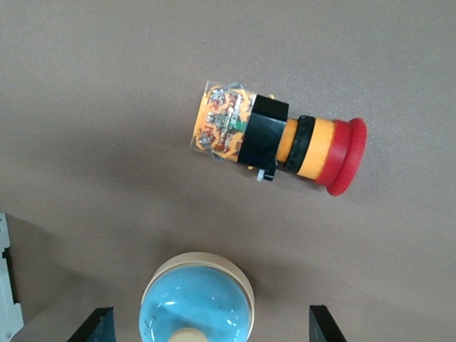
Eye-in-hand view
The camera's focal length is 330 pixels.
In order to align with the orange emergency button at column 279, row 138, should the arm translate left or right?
right
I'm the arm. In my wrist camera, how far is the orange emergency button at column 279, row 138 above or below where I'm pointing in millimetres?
up: 85 mm
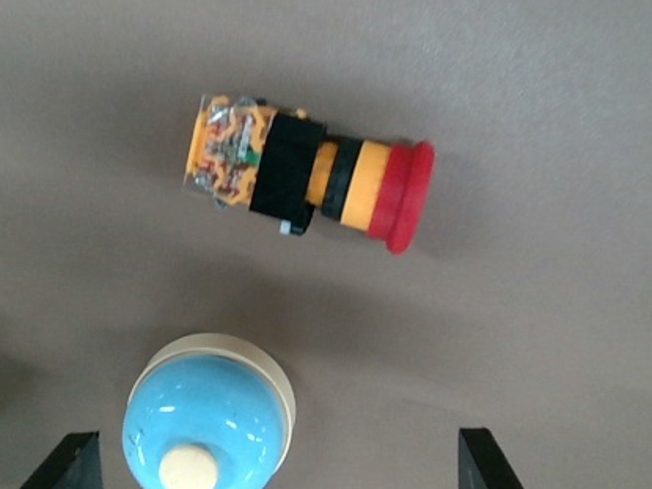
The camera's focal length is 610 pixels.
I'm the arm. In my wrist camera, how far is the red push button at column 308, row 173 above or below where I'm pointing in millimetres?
up: 70 mm
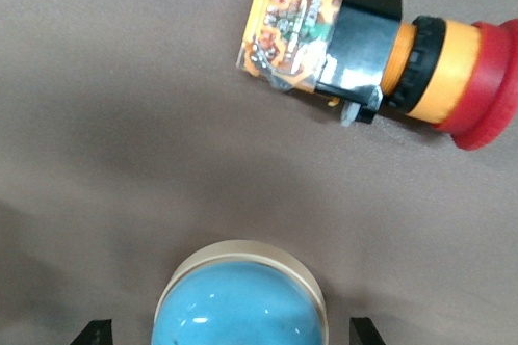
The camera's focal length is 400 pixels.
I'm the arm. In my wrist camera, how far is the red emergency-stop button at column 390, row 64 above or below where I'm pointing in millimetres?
up: 97 mm
